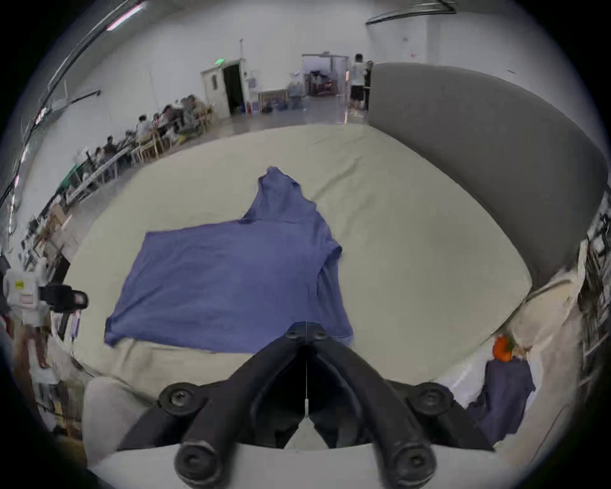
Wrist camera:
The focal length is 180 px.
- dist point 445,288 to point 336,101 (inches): 314.5
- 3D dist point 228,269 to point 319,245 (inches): 7.7
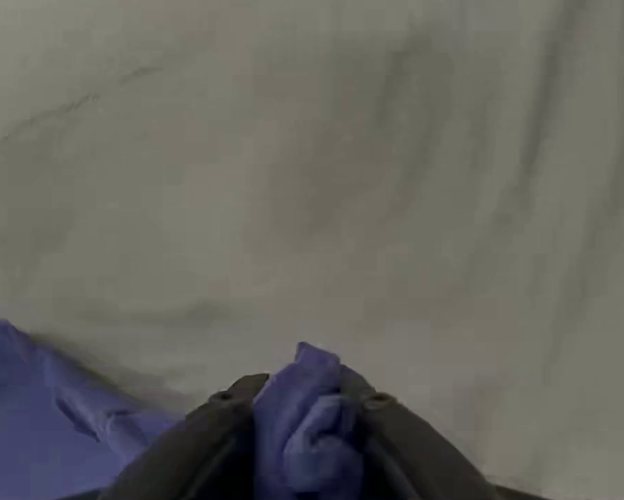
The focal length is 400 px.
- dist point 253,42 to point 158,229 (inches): 5.5
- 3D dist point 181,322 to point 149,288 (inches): 1.2
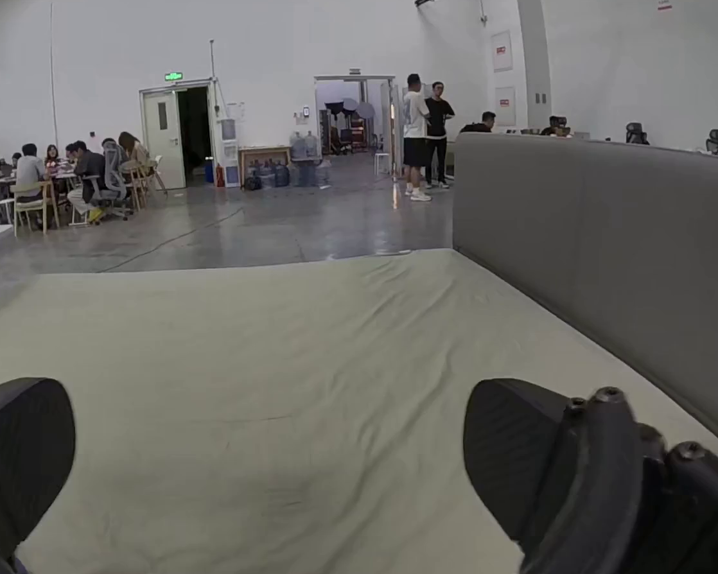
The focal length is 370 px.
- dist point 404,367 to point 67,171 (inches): 198.5
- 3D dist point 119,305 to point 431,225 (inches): 137.4
